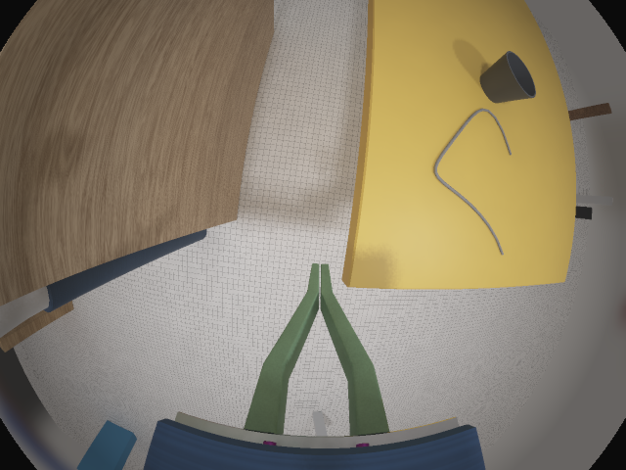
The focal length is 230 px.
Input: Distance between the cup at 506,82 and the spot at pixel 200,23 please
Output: 54.1 cm
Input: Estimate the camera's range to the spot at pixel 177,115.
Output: 32.5 cm
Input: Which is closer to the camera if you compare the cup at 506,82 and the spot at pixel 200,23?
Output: The cup at 506,82
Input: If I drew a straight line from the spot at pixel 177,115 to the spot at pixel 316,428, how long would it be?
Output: 171.9 cm
